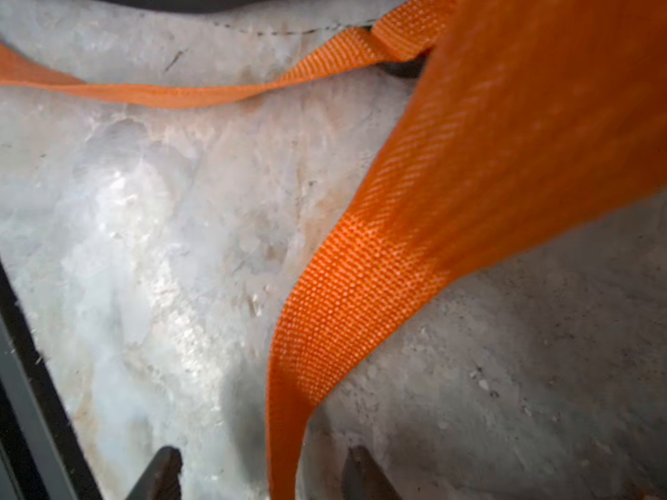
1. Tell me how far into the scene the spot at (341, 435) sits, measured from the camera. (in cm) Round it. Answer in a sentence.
The camera is 12 cm from the spot at (341, 435).
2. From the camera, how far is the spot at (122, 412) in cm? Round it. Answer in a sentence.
It's roughly 12 cm from the lens.
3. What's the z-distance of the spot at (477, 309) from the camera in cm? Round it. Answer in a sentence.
I'd say 12 cm.
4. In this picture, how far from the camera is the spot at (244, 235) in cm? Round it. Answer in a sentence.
It's about 12 cm away.
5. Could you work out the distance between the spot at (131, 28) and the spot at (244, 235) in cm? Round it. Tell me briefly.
Roughly 7 cm in a straight line.
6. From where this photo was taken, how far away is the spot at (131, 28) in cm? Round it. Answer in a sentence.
It's 12 cm away.
